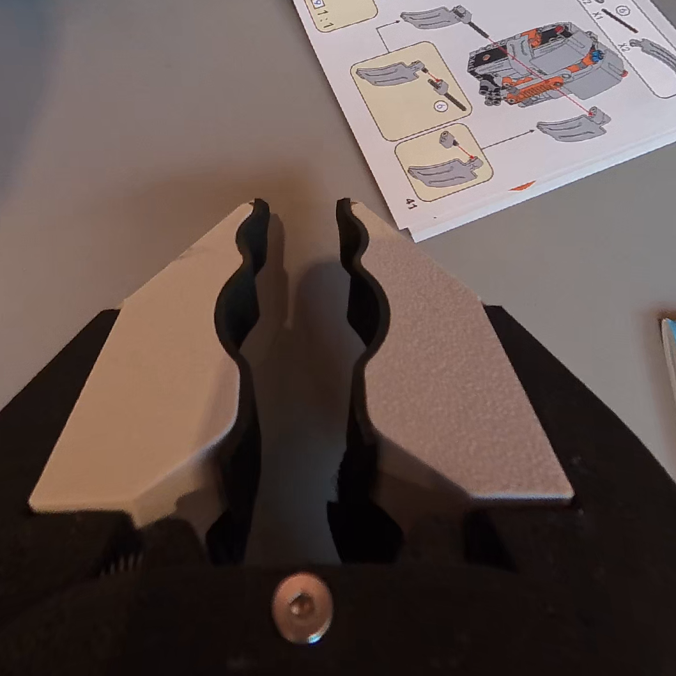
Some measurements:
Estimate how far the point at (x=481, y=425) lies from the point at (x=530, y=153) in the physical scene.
Around 0.125 m.
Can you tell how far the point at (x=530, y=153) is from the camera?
Around 0.167 m.
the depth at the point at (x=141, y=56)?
Around 0.177 m.
